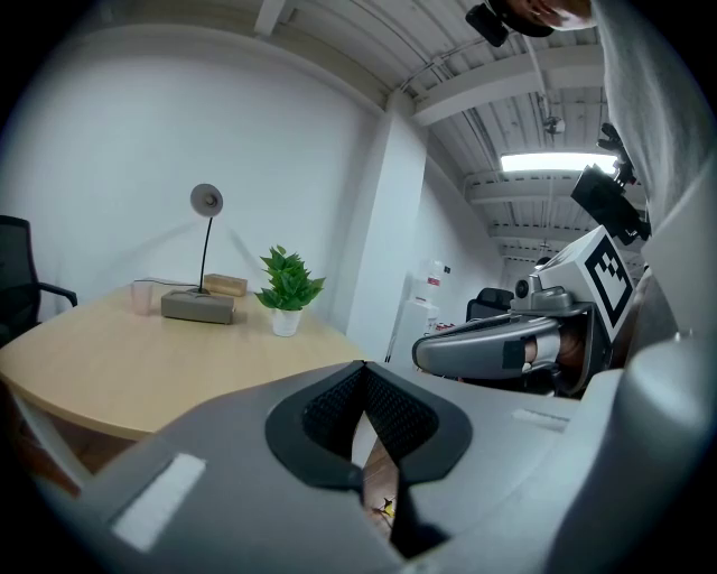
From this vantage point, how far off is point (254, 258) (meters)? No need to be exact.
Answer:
0.93
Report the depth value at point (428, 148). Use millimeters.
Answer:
1555
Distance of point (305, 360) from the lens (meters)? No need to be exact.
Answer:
0.41
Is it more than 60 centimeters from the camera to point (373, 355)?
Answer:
Yes
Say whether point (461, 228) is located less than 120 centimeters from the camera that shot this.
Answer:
No
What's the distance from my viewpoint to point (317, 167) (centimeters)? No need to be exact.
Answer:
104
